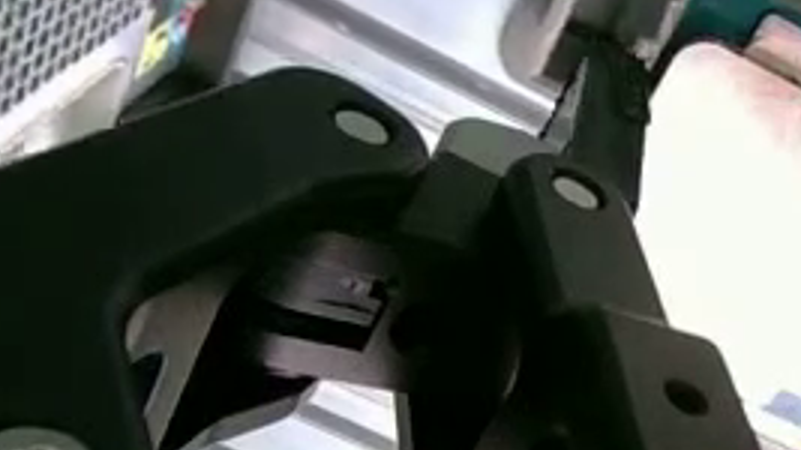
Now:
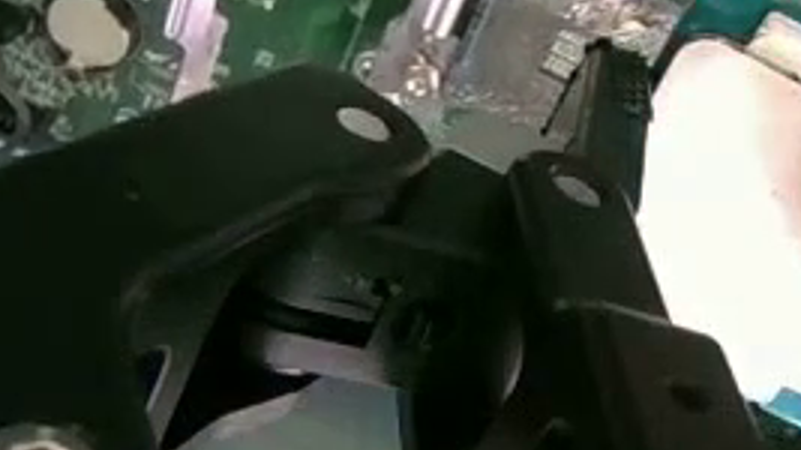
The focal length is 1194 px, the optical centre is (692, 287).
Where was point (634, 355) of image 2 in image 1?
on the gripper
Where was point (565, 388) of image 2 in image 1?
on the gripper
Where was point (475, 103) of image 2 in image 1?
out of view
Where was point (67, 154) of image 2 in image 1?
on the gripper
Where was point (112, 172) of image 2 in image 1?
on the gripper
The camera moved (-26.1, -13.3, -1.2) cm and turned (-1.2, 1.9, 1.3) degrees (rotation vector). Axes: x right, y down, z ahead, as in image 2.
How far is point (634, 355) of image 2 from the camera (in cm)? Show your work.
Same point in image 1: it moves with the camera, so can't triangulate
Depth ≈ 9.0 cm
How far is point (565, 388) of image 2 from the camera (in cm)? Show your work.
Same point in image 1: it moves with the camera, so can't triangulate
Depth ≈ 9.0 cm
